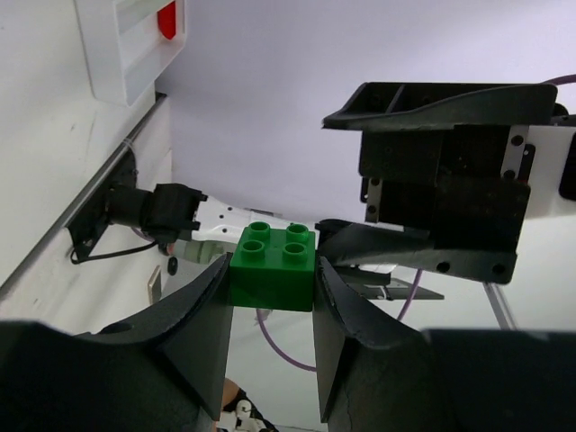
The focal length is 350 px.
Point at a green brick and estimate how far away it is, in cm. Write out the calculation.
Pixel: (273, 265)
Opposite edges: (230, 263), (314, 268)
Size in the image = sqrt((314 - 230)^2 + (268 - 263)^2) = 84 px
Actual size ≈ 3.0 cm
Distance = focal length * actual size / size in the image = 350 * 3.0 / 84 = 12.5 cm
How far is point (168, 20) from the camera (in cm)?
60.2
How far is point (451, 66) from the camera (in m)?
0.64
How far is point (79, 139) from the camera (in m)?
0.45
